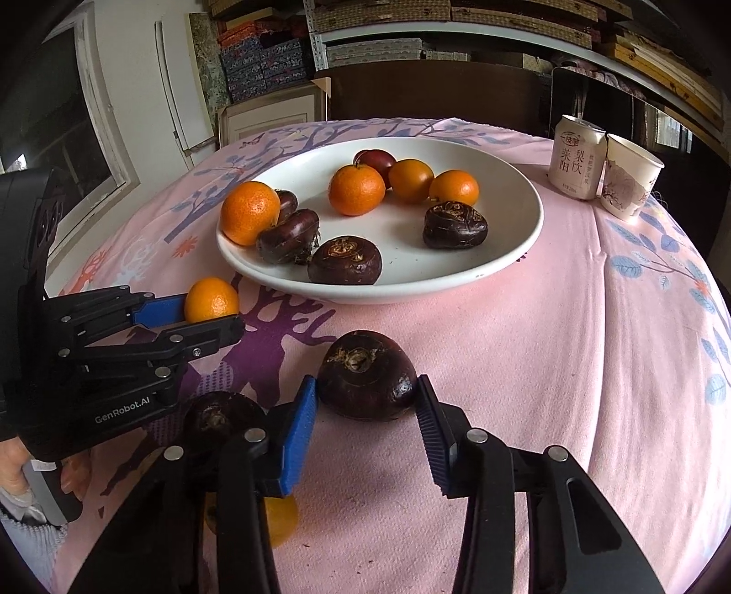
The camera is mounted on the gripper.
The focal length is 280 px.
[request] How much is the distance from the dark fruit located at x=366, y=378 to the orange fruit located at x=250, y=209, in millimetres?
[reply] 133 millimetres
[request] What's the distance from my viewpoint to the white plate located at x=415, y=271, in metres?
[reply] The white plate located at x=415, y=271 sits about 0.169 metres away.
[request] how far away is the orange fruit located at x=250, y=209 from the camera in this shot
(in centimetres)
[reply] About 16.6 centimetres from the camera.
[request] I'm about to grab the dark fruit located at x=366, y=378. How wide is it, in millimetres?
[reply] 42 millimetres, roughly.
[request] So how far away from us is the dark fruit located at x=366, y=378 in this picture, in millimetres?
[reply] I'd say 112 millimetres.
